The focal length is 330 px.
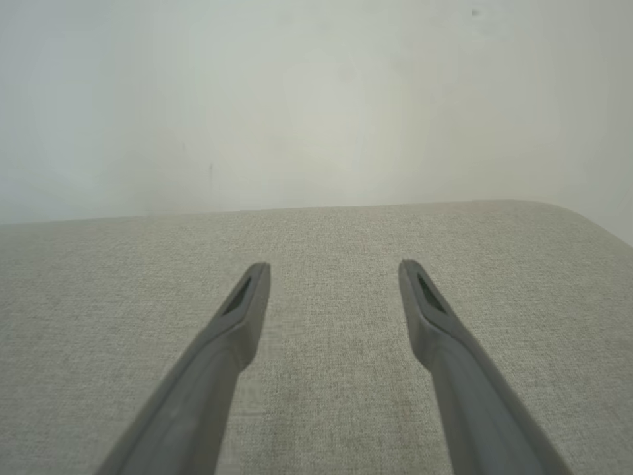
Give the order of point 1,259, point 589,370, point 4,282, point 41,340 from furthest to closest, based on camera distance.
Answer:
point 1,259
point 4,282
point 41,340
point 589,370

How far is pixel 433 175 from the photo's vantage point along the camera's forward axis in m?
0.514

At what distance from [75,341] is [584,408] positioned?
0.935 ft

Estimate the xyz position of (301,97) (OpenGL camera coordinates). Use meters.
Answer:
(-0.021, 0.197, -0.476)

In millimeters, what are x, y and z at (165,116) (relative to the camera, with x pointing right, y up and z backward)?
(-215, 173, -496)

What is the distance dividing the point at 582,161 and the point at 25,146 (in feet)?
2.855

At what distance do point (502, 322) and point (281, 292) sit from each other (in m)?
0.148

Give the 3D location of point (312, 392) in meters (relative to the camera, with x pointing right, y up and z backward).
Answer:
(-0.002, -0.079, -0.159)

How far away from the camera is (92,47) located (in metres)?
0.460

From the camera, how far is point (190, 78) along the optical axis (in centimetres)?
47.2

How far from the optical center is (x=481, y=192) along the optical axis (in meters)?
0.521

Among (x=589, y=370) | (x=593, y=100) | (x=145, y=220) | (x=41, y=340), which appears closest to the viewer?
(x=589, y=370)

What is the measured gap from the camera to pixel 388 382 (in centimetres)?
16.0

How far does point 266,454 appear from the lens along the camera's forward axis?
136mm

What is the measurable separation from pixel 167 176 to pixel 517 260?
19.68 inches

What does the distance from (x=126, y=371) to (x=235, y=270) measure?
100mm

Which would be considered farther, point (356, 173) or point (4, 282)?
point (356, 173)

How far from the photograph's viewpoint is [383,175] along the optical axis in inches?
20.39

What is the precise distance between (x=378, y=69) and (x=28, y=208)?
600mm

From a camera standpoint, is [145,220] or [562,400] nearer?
[562,400]

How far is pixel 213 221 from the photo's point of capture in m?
0.345

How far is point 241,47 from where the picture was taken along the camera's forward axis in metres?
0.454

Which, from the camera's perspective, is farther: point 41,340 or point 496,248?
point 496,248
